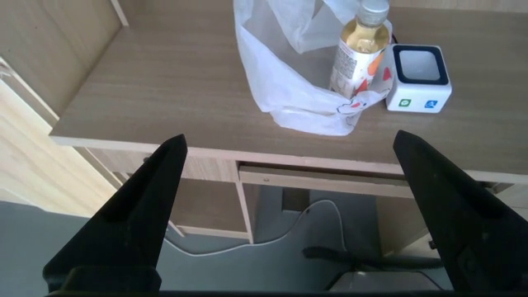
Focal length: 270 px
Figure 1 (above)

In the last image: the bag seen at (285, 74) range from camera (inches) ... 14.9
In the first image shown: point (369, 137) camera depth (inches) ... 18.1
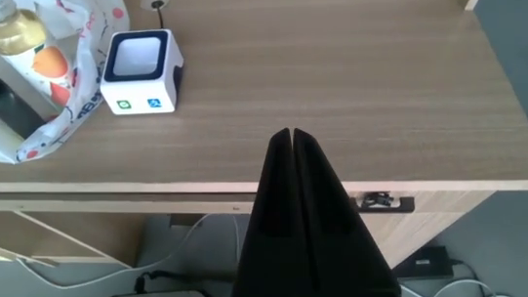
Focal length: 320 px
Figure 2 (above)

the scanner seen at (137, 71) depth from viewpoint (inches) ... 17.8
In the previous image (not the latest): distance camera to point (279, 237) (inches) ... 41.7
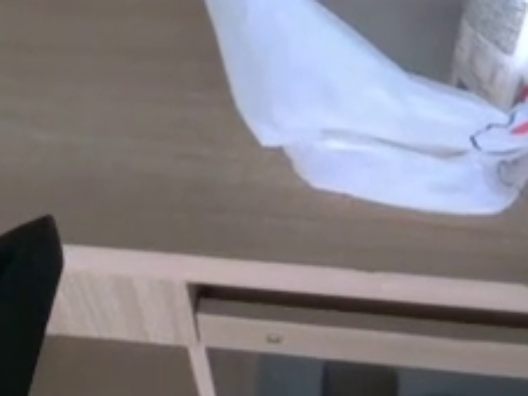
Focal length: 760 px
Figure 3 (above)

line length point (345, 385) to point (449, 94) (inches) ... 32.3
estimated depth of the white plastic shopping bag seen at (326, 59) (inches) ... 15.5
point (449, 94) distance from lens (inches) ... 15.2
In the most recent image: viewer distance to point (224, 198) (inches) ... 18.5
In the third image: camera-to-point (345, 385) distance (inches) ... 44.8
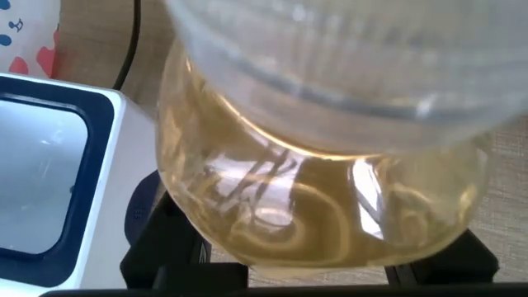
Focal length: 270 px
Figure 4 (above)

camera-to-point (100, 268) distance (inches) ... 4.9
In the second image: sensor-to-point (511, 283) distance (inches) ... 39.4
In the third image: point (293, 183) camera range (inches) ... 18.8
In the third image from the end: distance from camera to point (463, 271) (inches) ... 40.4
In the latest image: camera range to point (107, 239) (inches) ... 5.0
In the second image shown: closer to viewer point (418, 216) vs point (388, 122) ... point (388, 122)
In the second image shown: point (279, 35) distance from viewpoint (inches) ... 22.2
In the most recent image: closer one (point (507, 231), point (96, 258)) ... point (96, 258)
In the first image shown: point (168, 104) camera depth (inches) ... 19.7
